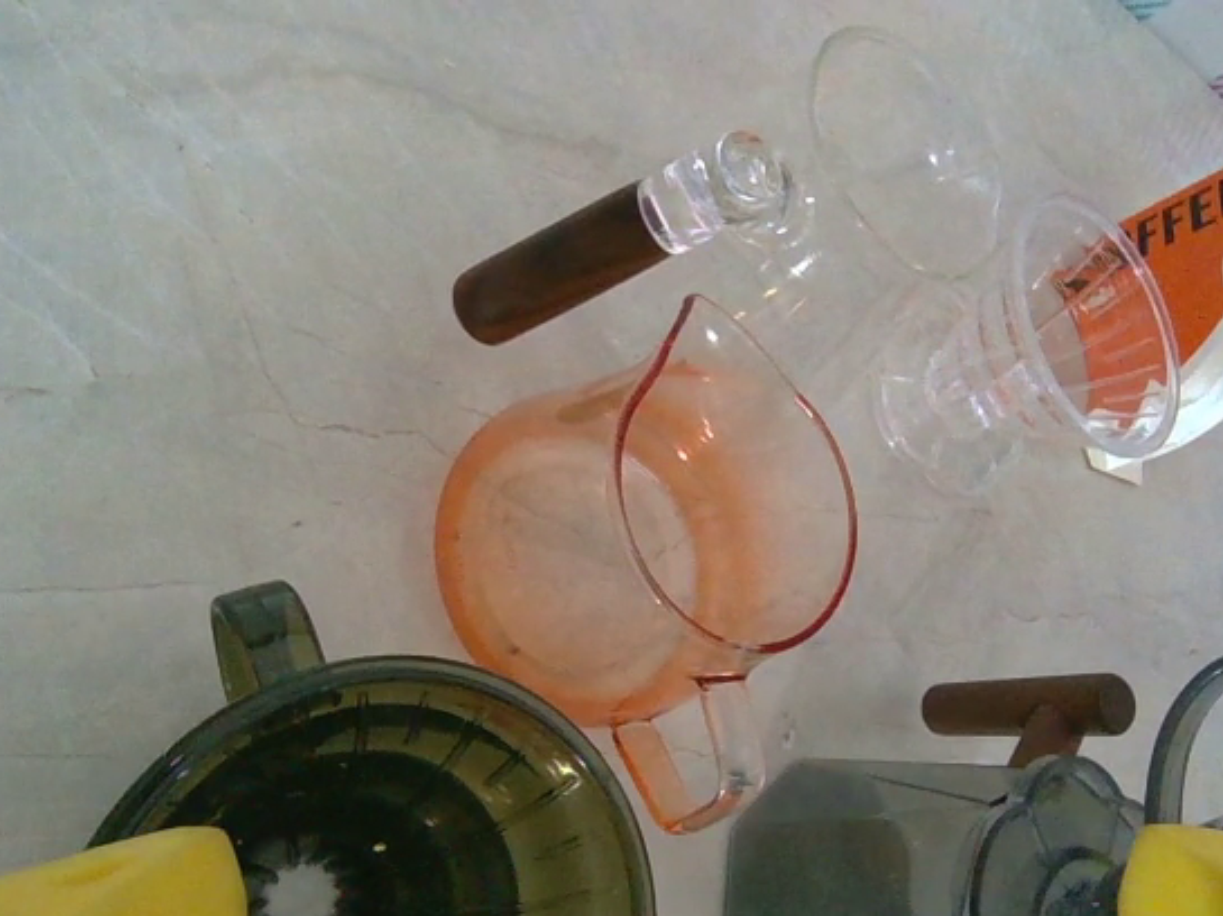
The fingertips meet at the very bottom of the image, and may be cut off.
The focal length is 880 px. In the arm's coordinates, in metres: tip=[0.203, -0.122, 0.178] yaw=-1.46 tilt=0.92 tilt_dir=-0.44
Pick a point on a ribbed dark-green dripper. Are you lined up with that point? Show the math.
Ribbed dark-green dripper: pixel (398, 874)
Going straight down, the gripper lands at: (335, 837)
Offset right in the picture ~ 0.015 m
Offset up in the picture ~ -0.009 m
Picture right, in the arm's axes = (cos(yaw), sin(yaw)) = (cos(-1.46), sin(-1.46)) = (0.111, -0.994)
Picture up, in the arm's axes = (-sin(yaw), cos(yaw)) = (0.994, 0.111)
Move = offset right * picture right + offset up * picture up = 0.015 * (0.111, -0.994) + (-0.009) * (0.994, 0.111) = (-0.007, -0.016) m
Goal = tip + move = (0.203, -0.122) + (-0.007, -0.016) = (0.196, -0.138) m
Length of the move = sqrt((-0.007)**2 + (-0.016)**2) = 0.017 m
Lined up (within 0.02 m)? 0.017 < 0.02, so yes
